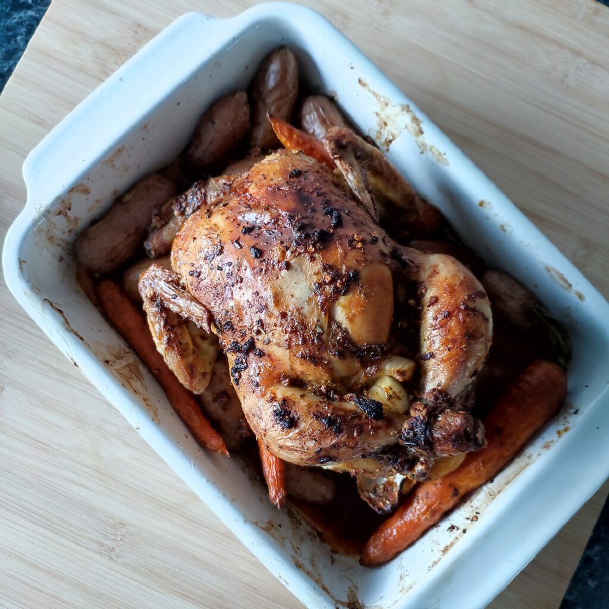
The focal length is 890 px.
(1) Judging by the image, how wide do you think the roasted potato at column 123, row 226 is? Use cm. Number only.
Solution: 3.2
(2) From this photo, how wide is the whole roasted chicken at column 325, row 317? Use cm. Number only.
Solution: 16.4
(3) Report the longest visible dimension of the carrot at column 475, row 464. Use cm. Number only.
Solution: 18.3
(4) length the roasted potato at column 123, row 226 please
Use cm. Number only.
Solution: 8.5
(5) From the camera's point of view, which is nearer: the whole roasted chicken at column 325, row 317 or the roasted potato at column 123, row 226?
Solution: whole roasted chicken
